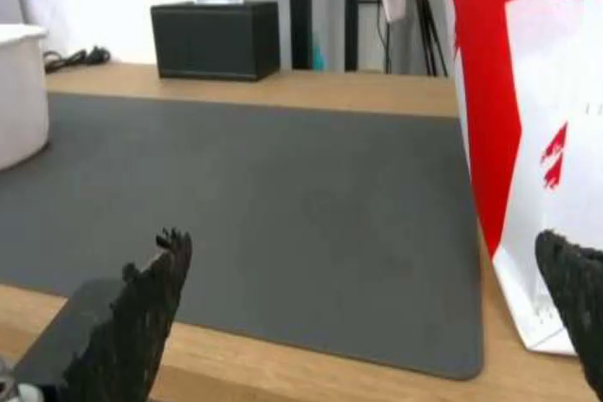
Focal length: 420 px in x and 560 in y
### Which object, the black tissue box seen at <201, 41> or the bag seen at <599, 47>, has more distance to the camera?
black tissue box

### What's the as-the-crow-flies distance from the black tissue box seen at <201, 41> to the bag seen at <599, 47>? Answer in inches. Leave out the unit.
27.6

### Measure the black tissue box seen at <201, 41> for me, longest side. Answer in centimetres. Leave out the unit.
22.7

